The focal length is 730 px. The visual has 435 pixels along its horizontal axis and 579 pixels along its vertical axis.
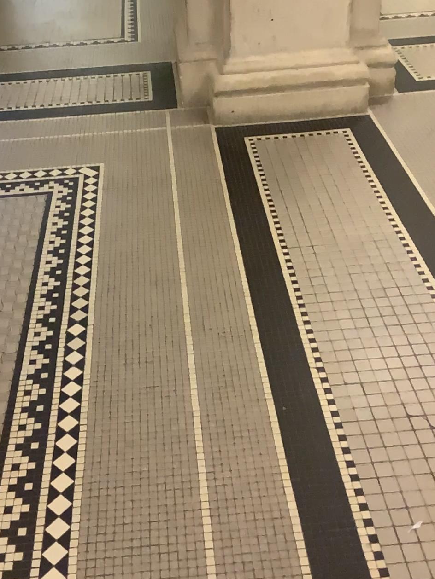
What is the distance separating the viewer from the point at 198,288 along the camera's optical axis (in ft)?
7.87

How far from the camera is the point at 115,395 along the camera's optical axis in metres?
2.04

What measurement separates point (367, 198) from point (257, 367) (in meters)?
1.00

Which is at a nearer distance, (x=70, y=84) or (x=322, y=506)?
(x=322, y=506)

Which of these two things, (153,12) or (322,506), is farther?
(153,12)

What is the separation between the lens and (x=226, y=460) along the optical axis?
1845 mm

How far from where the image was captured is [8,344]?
7.25ft

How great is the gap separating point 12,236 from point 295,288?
1.07m

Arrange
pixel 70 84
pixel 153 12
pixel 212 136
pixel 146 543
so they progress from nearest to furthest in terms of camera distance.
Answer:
pixel 146 543 → pixel 212 136 → pixel 70 84 → pixel 153 12

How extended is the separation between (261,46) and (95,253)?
4.31ft

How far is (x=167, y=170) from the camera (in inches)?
120

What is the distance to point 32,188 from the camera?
2954 millimetres

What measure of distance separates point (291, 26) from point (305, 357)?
5.62ft

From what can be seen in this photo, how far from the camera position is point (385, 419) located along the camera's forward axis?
75.9 inches

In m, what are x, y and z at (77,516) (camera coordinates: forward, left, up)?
(1.73, 0.33, -0.53)

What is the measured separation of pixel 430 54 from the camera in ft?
12.8

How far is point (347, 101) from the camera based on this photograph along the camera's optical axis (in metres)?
3.36

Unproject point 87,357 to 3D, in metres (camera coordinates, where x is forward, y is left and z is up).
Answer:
(2.16, 0.38, -0.20)

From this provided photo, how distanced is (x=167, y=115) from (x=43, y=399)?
1.84 meters

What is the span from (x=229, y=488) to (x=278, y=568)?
0.76 ft

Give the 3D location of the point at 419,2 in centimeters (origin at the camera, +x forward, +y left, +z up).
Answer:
(461, -128, 182)

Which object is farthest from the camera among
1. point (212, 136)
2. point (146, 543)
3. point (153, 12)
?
point (153, 12)
